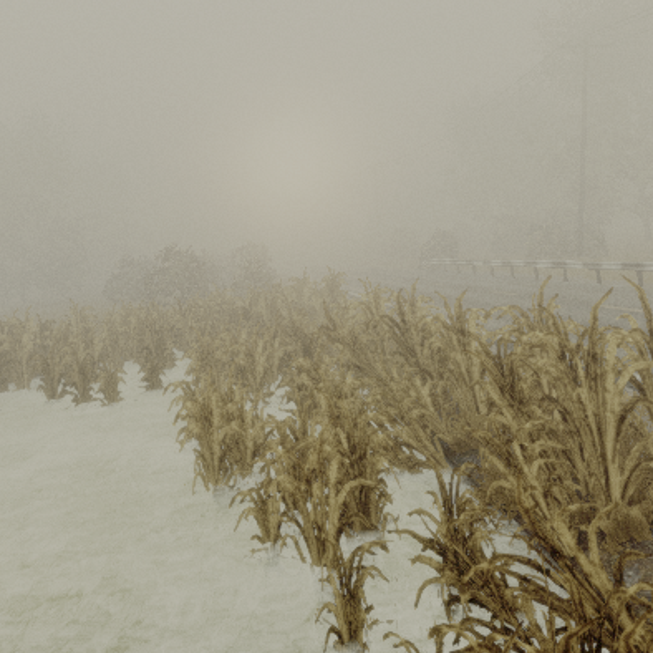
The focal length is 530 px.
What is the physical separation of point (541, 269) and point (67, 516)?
26.3 meters

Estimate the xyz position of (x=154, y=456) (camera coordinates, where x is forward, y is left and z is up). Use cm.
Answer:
(990, 326, -241)

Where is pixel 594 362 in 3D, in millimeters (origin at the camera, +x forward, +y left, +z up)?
(4998, -2295, -279)

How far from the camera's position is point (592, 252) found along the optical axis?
3378 cm

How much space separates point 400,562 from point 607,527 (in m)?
2.21

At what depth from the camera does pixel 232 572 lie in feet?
20.5

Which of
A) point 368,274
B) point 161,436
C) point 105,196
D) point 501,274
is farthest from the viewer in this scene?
point 105,196

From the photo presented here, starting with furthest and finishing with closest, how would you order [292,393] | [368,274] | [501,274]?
[368,274] > [501,274] > [292,393]

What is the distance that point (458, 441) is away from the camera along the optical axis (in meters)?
7.33

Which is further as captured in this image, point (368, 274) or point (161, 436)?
point (368, 274)

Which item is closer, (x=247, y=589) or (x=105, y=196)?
(x=247, y=589)

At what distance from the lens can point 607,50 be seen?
3409cm

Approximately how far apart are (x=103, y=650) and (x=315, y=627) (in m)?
2.03

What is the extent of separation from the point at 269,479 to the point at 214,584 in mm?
1442

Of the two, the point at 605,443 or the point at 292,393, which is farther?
the point at 292,393

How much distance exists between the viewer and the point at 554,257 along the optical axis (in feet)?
106

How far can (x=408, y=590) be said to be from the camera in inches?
228

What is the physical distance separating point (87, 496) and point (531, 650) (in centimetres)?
761

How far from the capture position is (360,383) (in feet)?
24.8

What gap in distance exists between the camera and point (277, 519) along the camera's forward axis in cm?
554
